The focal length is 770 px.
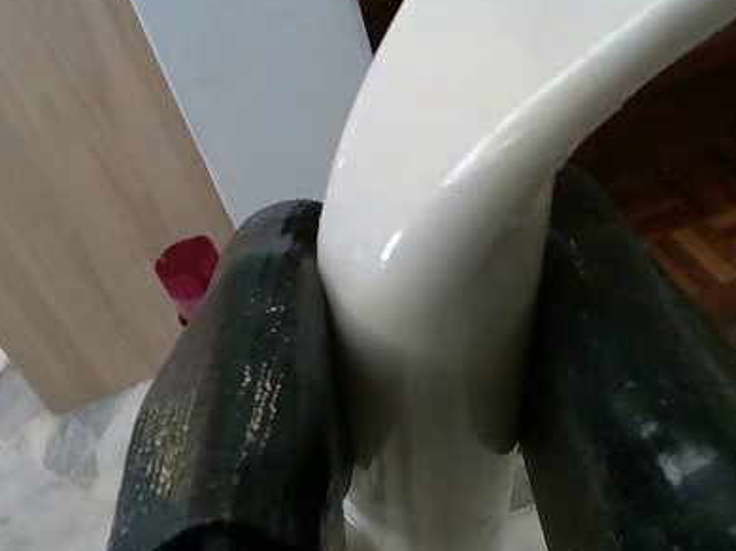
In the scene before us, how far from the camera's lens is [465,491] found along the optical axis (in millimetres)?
87

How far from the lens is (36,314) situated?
3.628 feet

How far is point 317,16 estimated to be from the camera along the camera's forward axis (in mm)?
490

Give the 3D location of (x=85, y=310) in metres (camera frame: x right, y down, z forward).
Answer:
(-0.422, 0.052, 1.123)

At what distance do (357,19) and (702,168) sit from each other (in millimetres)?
621

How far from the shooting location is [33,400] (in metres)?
1.275

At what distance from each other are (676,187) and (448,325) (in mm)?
964

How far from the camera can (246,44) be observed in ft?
1.607

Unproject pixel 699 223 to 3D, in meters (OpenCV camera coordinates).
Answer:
(0.383, -0.061, 0.903)

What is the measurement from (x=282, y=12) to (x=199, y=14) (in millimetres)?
53

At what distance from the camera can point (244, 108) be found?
0.518 m

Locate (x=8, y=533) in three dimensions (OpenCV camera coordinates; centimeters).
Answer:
(-50.7, 36.3, 106.8)

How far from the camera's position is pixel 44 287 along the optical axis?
108.3cm

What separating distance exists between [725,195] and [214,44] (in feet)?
2.237

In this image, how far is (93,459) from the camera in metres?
1.136

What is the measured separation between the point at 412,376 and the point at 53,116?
0.980 m

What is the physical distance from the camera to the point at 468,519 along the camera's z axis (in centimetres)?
9.4
